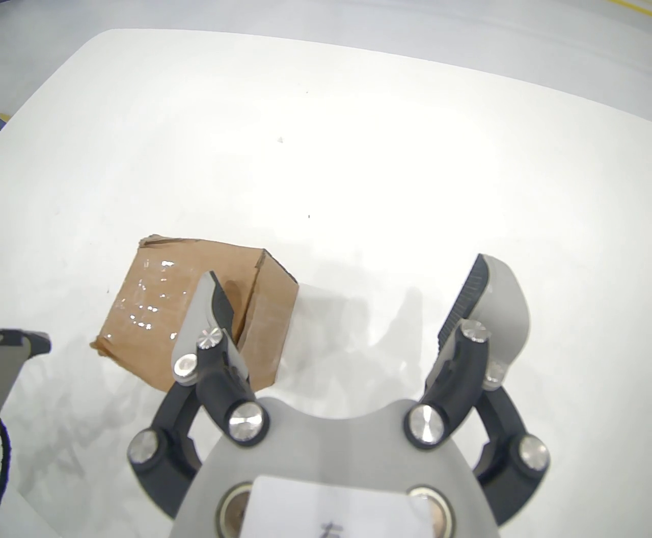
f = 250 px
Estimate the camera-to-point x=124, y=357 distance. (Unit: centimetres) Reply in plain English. The depth is 11.2 cm.
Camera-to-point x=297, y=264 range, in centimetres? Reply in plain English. I'd estimate 21.5 cm.
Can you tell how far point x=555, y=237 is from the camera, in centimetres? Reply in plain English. It's roughly 20.6 cm from the lens.
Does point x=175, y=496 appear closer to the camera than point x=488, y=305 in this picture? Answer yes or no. Yes
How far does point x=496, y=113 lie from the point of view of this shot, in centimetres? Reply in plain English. Its depth is about 26.3 cm.
